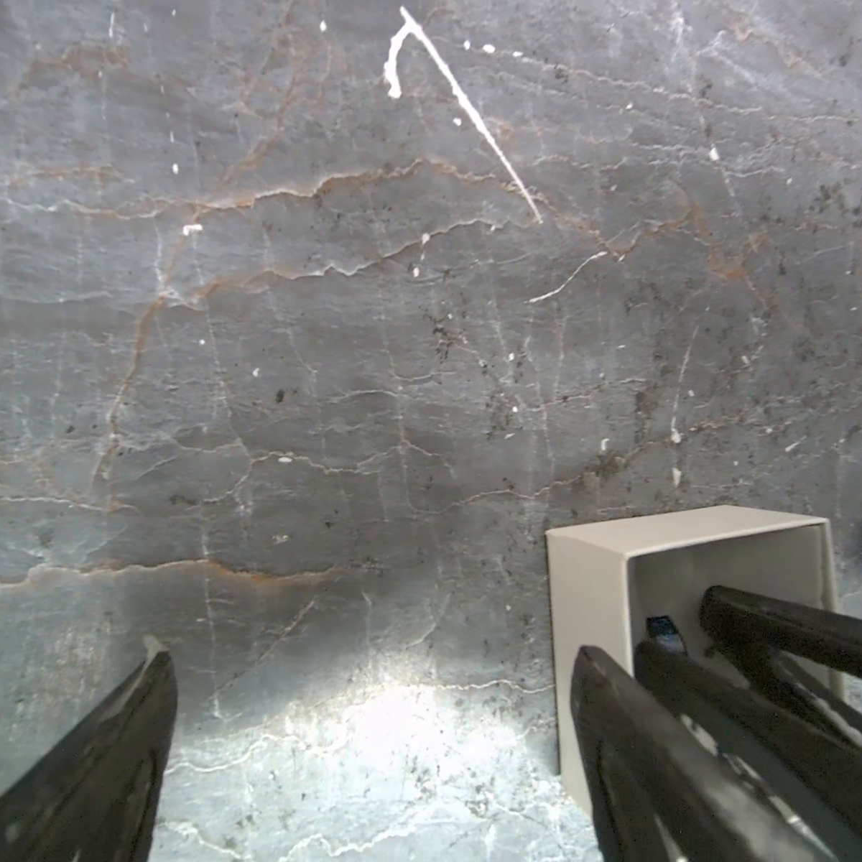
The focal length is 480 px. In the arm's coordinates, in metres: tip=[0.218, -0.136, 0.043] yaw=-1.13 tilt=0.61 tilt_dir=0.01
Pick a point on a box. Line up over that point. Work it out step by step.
Box: pixel (638, 552)
Spot straight below the gripper: (339, 625)
Error right in the picture ≈ 0.071 m
Error up in the picture ≈ 0.020 m
Picture right, in the arm's axes = (cos(yaw), sin(yaw)) = (cos(-1.13), sin(-1.13)) = (0.427, -0.904)
Picture up, in the arm's axes = (-sin(yaw), cos(yaw)) = (0.904, 0.427)
Move = error right * picture right + error up * picture up = 0.071 * (0.427, -0.904) + 0.020 * (0.904, 0.427) = (0.048, -0.056) m
Target = tip + move = (0.218, -0.136) + (0.048, -0.056) = (0.266, -0.192) m
Distance to move = sqrt(0.048^2 + (-0.056)^2) = 0.074 m
Lined up already (within 0.02 m)? 0.074 >= 0.02, so no
